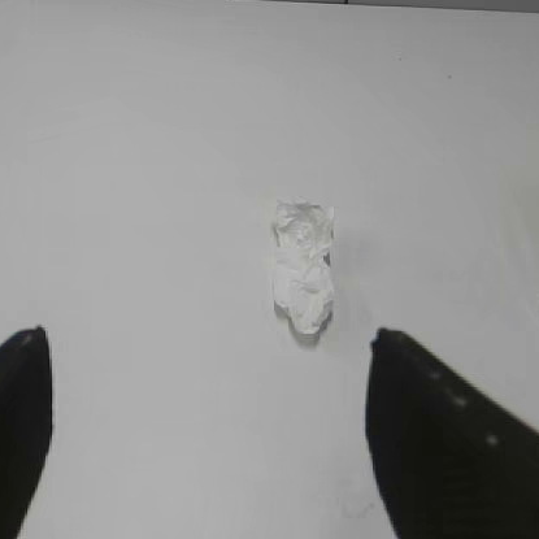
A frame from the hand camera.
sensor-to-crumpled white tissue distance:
41 centimeters.
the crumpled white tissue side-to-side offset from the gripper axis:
6 centimeters to the right.
